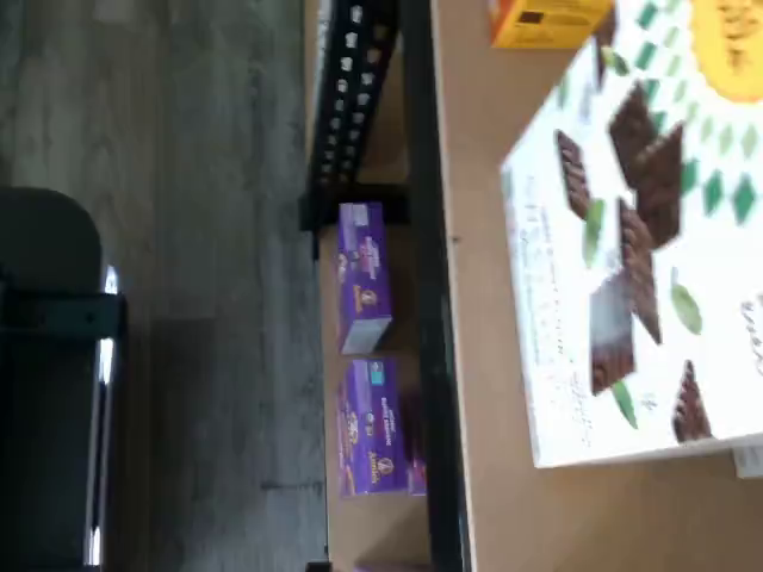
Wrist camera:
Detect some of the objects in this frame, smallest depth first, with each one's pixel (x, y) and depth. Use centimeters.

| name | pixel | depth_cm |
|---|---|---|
| white chocolate box | [633, 203] | 22.1 |
| purple box | [372, 460] | 74.6 |
| purple box | [363, 271] | 80.4 |
| purple box | [416, 478] | 88.3 |

